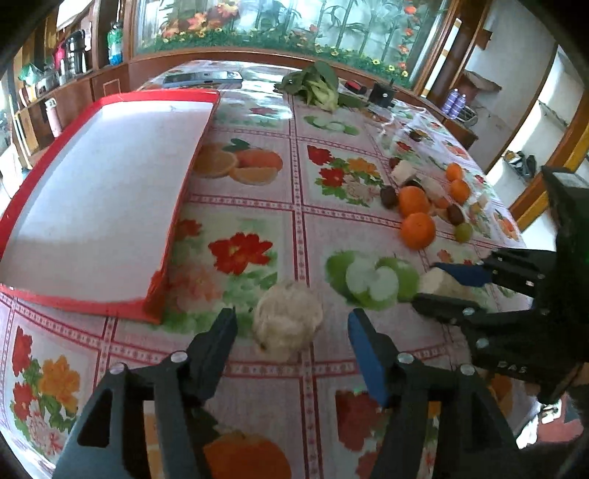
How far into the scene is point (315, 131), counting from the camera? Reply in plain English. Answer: Depth: 10.6 in.
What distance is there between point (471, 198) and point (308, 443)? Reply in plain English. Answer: Looks like 16.9 in.
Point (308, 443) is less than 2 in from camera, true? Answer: No
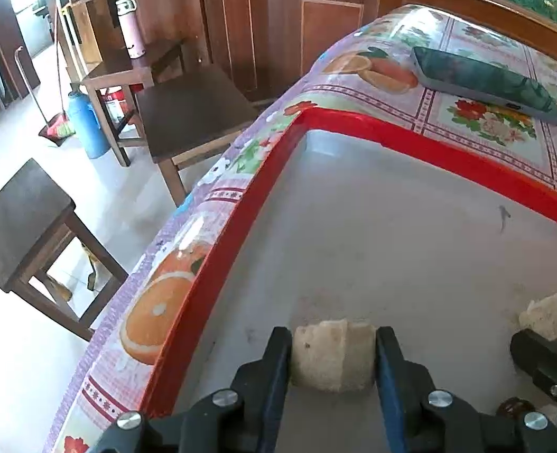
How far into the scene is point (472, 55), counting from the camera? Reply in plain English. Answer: Depth: 11.7 in.
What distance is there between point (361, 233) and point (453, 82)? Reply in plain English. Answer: Looks like 7.5 in.
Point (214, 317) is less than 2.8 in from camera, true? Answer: No
